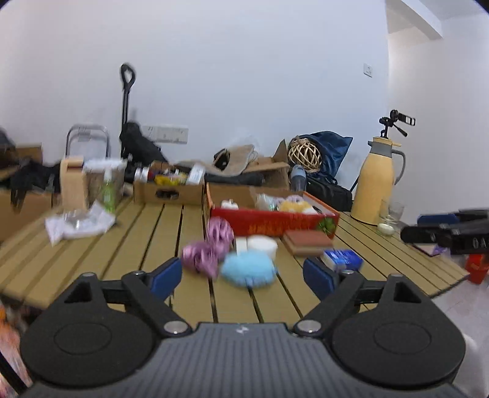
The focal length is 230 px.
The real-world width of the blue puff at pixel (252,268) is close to 86 millimeters.
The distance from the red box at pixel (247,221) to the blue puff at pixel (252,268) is 167 millimeters.
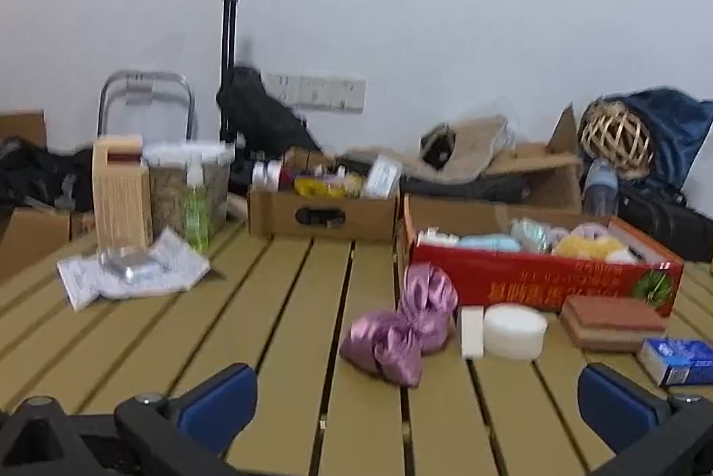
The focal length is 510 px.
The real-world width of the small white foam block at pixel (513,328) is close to 55 millimeters.
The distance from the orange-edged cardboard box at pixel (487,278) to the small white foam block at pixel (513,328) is 99 millimeters.
